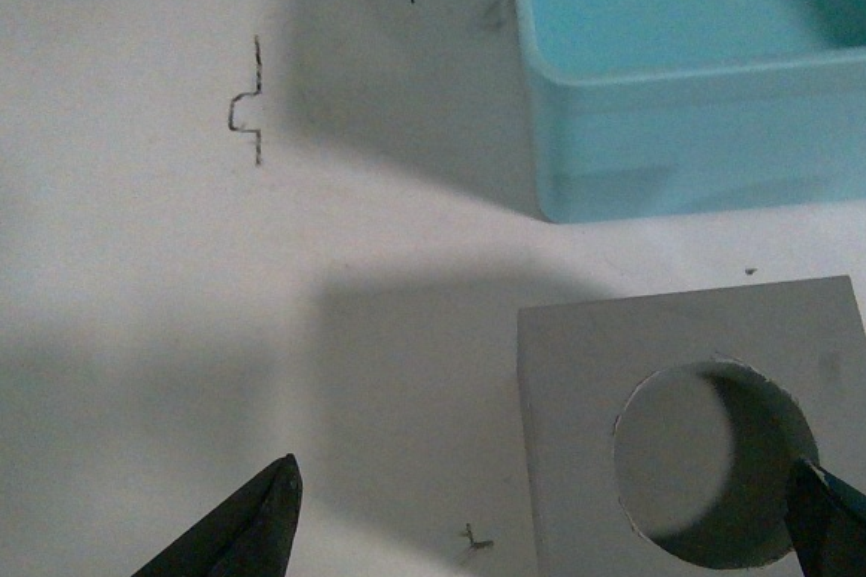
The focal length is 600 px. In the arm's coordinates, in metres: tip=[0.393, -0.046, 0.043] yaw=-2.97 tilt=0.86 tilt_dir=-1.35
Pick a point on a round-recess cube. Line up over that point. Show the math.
Round-recess cube: at (583, 419)
Spot straight below the gripper: (512, 509)
Offset right in the image ≈ 0.016 m
Offset up in the image ≈ 0.017 m
Image right, in the arm's axes = (cos(yaw), sin(yaw)) = (cos(-2.97), sin(-2.97)) = (-0.985, -0.171)
Image up, in the arm's axes = (-sin(yaw), cos(yaw)) = (0.171, -0.985)
Move = offset right × image right + offset up × image up = 0.016 × (-0.985, -0.171) + 0.017 × (0.171, -0.985) = (-0.013, -0.019) m
New position = tip + move = (0.393, -0.046) + (-0.013, -0.019) = (0.380, -0.065) m
Distance to move = √((-0.013)² + (-0.019)²) = 0.023 m
Lined up before moving (within 0.02 m)? 0.023 ≥ 0.02, so no
